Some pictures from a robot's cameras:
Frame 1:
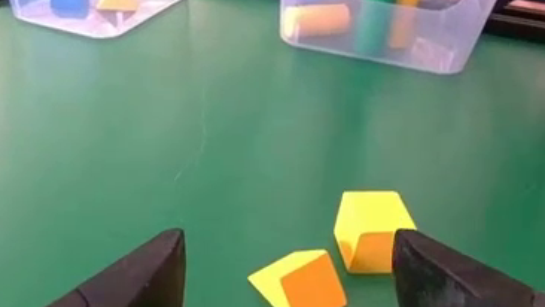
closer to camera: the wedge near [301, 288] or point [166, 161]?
The wedge near [301, 288]

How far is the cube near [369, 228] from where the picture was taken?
Approximately 232 mm

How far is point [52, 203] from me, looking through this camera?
Approximately 269 mm

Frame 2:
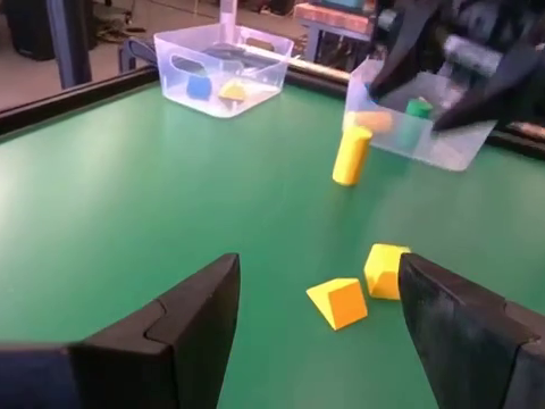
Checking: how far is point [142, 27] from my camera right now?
Approximately 3784 mm

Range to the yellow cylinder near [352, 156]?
Approximately 398 mm

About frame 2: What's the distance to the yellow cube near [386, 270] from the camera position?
Approximately 270 mm

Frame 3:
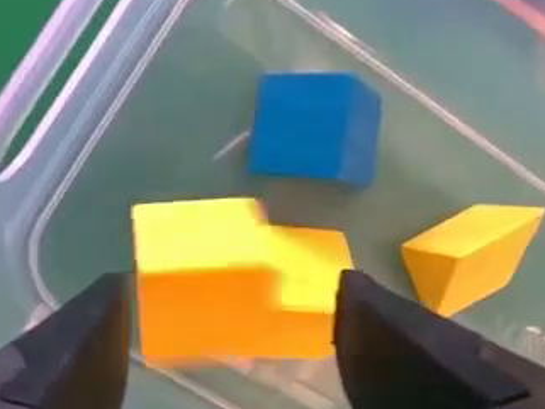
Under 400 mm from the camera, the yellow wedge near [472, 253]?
Yep

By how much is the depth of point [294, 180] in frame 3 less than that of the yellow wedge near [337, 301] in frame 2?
77 mm

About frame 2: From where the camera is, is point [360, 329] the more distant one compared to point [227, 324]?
Yep

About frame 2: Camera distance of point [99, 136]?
Approximately 443 mm

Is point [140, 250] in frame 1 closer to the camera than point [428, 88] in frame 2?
Yep

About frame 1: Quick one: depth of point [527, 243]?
Approximately 281 mm

